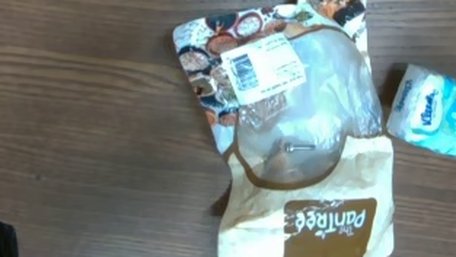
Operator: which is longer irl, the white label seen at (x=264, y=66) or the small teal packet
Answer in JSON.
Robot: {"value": "small teal packet"}
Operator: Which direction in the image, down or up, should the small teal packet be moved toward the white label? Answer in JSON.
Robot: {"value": "up"}
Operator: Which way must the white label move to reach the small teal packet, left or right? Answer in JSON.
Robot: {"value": "right"}
